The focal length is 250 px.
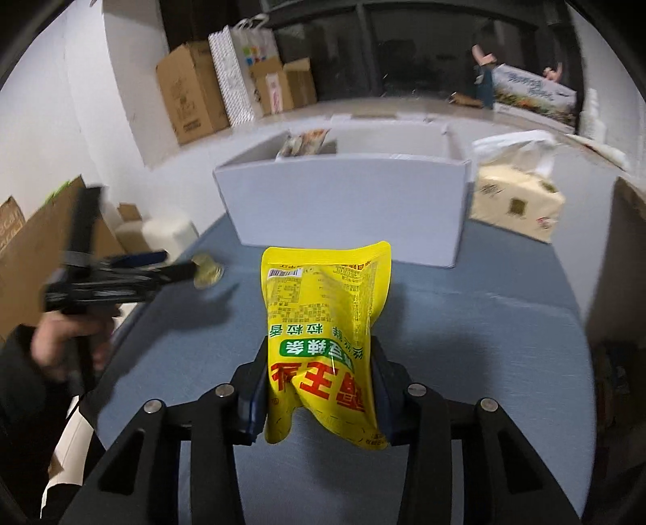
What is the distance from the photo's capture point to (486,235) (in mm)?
269

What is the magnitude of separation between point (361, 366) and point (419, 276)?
0.175 m

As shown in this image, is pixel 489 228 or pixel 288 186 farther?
pixel 489 228

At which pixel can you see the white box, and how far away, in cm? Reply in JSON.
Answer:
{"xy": [343, 201], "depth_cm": 23.7}

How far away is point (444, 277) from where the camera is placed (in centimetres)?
23.5

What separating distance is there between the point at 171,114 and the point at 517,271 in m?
1.125

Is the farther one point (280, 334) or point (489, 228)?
point (489, 228)

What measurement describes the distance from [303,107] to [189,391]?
909 millimetres

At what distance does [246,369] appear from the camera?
8.8 cm

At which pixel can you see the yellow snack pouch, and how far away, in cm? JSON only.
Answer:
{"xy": [323, 323], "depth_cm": 9.8}

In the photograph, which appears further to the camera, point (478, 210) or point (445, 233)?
point (478, 210)

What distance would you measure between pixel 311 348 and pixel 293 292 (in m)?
0.030

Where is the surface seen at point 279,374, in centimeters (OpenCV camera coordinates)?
(-1.4, 3.5, 8.7)

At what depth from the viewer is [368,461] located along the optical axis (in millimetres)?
132

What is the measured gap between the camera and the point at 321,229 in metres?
0.275

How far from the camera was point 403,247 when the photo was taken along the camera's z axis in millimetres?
249

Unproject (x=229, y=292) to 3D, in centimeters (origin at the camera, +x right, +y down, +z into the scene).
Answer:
(-10.4, 1.6, 27.8)

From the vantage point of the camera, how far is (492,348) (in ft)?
0.552

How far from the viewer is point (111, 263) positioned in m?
0.203
